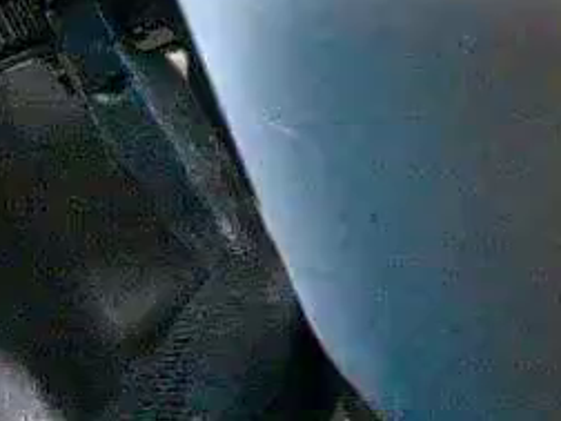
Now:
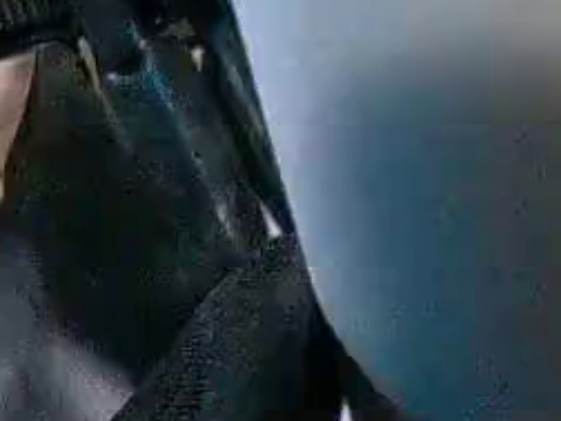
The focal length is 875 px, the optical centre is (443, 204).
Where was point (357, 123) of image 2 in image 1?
moved
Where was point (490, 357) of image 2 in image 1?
moved
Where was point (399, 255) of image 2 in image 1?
moved
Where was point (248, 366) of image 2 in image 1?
on the gripper
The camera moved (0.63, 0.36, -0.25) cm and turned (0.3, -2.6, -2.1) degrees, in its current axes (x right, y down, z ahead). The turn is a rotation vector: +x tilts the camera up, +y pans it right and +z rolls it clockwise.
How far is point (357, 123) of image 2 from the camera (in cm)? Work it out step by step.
Same point in image 1: it moved, so can't triangulate
Depth by eye ≈ 6.2 cm
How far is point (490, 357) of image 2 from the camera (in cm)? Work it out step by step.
Same point in image 1: it moved, so can't triangulate
Depth by eye ≈ 7.2 cm
